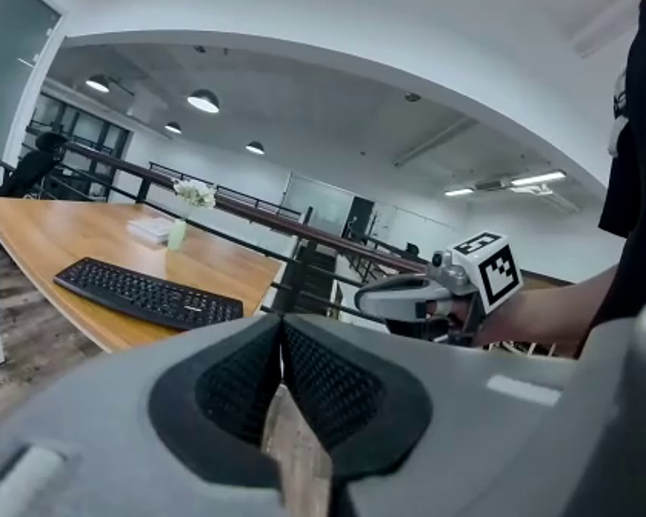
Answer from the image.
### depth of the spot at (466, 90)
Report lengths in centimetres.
121.4

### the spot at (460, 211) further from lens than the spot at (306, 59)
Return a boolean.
true

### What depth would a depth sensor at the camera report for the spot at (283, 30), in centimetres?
107.3

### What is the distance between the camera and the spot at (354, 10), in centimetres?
105.3

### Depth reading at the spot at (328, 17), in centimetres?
106.4

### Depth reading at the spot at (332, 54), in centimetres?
116.8

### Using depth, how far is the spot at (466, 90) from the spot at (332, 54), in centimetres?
94.7

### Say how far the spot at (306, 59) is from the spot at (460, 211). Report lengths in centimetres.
599.8

